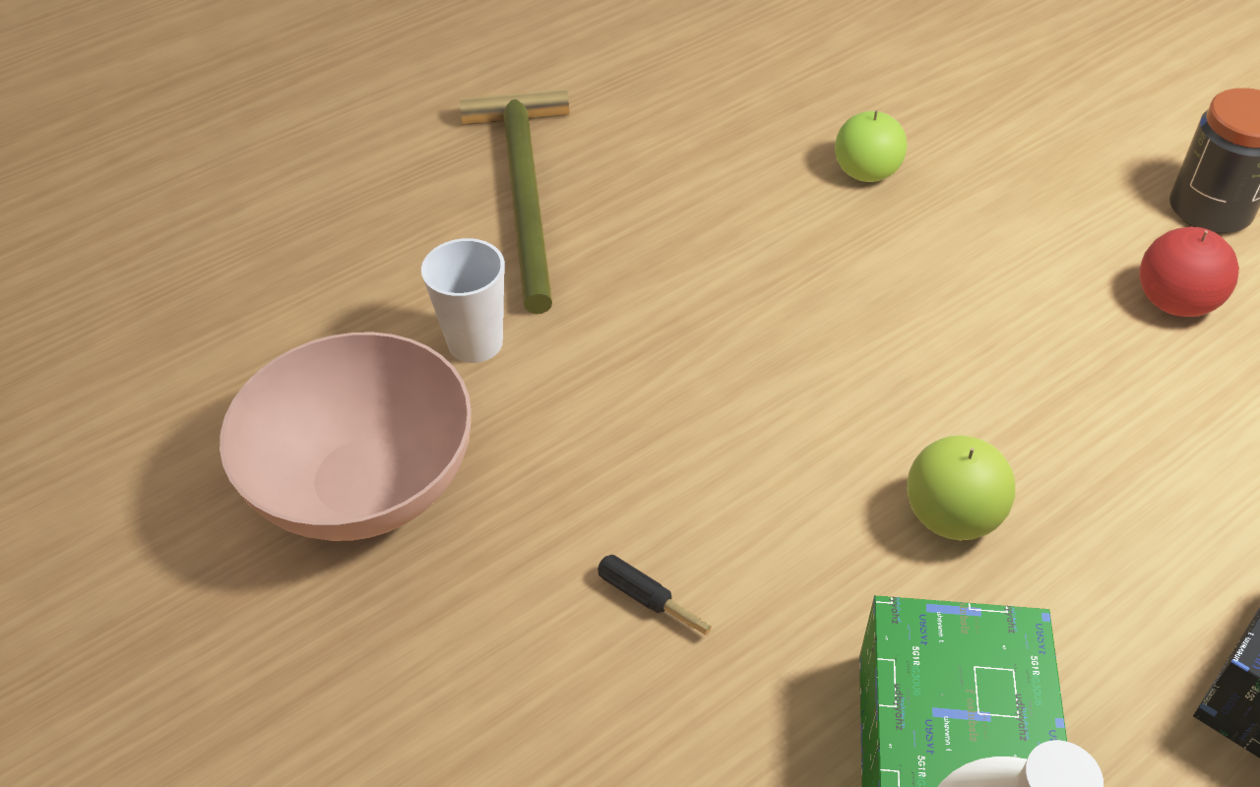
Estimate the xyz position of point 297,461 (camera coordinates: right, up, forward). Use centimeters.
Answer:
(-26.4, -5.4, 99.1)

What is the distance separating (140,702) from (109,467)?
0.723 feet

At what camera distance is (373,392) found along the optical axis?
1.017 meters

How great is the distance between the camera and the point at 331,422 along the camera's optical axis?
1.013 meters

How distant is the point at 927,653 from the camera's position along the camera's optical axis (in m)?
0.788

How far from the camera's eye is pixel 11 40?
140.2 cm

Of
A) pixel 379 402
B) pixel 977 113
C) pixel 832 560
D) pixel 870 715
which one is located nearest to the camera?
pixel 870 715

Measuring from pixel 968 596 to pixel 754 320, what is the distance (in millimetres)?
314

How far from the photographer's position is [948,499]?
2.935 ft

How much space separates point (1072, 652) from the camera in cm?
87.8

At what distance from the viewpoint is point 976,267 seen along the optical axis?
1.135 meters

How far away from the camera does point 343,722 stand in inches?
33.61

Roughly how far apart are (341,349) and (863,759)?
1.667 ft

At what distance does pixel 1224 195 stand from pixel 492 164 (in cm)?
68.3

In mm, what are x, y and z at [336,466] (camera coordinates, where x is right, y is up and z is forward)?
(-234, -58, 993)

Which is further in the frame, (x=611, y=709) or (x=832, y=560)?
(x=832, y=560)

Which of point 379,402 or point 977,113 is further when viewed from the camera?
point 977,113
